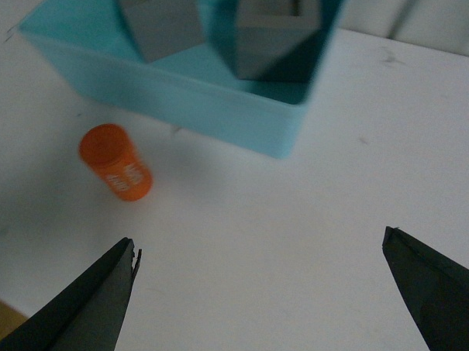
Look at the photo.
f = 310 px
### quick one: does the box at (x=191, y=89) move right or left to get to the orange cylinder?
left

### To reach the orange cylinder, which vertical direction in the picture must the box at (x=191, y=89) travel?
down

